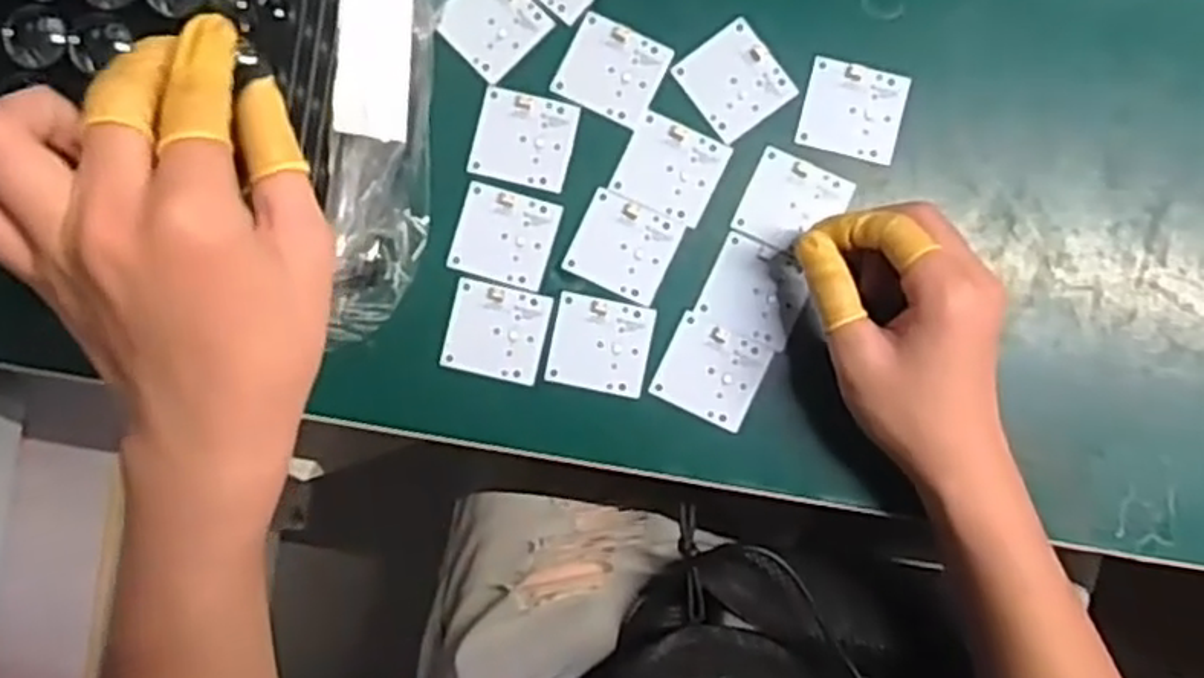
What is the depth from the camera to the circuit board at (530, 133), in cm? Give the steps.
Opposite edges: (476, 128), (572, 151)
Physical span parallel to the image plane ≈ 4.9 cm
Span in pixels = √((572 - 476)² + (151 - 128)²) = 99 px
Focal length ≈ 950 px
Distance from the camera = focal length × physical span / span in pixels = 950 × 4.9 / 99 = 47.0 cm
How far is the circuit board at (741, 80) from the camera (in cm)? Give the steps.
Opposite edges: (706, 40), (765, 118)
Physical span parallel to the image plane ≈ 4.8 cm
Span in pixels = √((765 - 706)² + (118 - 40)²) = 98 px
Distance from the camera = focal length × physical span / span in pixels = 950 × 4.8 / 98 = 46.5 cm
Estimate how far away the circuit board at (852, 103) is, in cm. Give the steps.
Opposite edges: (805, 97), (901, 122)
Physical span parallel to the image plane ≈ 4.9 cm
Span in pixels = √((901 - 805)² + (122 - 97)²) = 99 px
Distance from the camera = focal length × physical span / span in pixels = 950 × 4.9 / 99 = 47.0 cm
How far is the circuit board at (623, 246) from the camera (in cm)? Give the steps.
Opposite edges: (579, 226), (668, 267)
Physical span parallel to the image plane ≈ 4.8 cm
Span in pixels = √((668 - 579)² + (267 - 226)²) = 98 px
Distance from the camera = focal length × physical span / span in pixels = 950 × 4.8 / 98 = 46.5 cm
